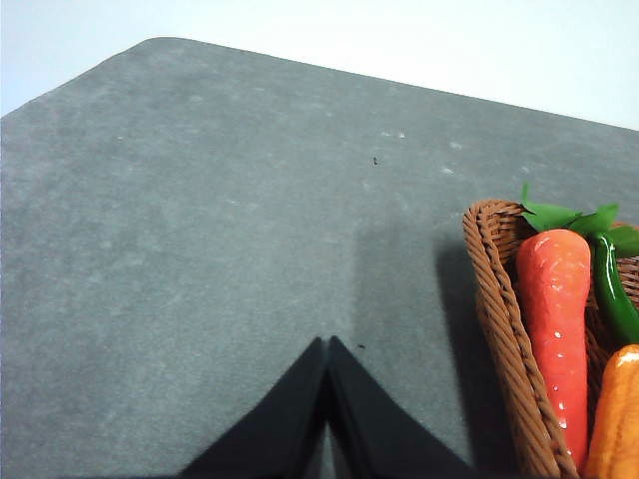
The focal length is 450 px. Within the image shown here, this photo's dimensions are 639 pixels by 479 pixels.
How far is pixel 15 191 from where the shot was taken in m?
0.33

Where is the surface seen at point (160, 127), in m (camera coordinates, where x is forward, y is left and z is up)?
(0.453, 0.171, 0.111)

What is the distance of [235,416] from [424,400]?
0.10 m

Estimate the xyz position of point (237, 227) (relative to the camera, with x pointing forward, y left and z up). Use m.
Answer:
(0.347, 0.073, 0.009)

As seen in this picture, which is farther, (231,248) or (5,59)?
(5,59)

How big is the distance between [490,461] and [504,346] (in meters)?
0.07

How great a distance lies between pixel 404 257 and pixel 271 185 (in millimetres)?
137

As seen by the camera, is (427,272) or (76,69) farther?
(76,69)

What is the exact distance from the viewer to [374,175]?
45.2 cm

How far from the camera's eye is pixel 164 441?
20.9 centimetres

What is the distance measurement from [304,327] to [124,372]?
0.329 ft

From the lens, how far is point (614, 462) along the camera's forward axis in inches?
7.67

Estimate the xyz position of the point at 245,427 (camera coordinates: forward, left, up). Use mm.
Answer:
(81, 15, -33)

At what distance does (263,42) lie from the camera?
693 millimetres

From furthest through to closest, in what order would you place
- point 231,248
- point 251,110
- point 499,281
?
point 251,110, point 231,248, point 499,281

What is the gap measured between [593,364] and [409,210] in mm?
190

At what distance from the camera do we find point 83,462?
0.641ft

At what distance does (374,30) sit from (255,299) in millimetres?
528

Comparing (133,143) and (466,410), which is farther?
(133,143)

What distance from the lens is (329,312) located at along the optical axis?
0.958ft

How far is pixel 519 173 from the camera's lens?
1.680 ft

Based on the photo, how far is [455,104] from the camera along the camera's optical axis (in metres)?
0.68

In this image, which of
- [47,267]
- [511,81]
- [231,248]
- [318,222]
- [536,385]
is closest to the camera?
[536,385]
